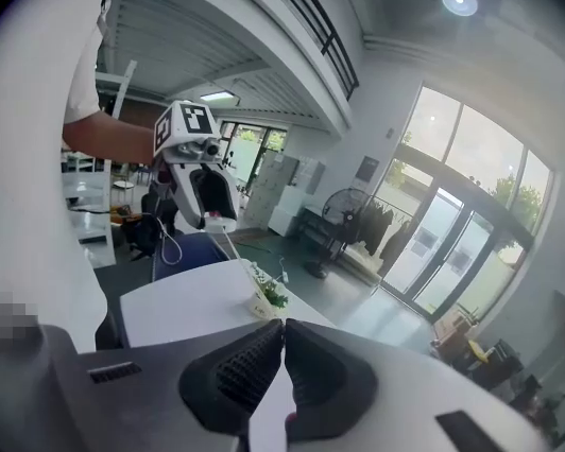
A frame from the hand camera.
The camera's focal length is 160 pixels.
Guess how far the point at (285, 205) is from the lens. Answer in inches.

Roughly 136.3 in.

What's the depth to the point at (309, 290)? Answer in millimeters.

It's 2224 mm away.

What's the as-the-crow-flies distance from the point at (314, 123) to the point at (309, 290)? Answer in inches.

Best guess: 138.8 in.

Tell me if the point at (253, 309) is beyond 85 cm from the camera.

No

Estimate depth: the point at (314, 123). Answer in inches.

131.9 in or so.

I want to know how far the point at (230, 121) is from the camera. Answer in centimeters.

Somewhere near 511.9 cm.

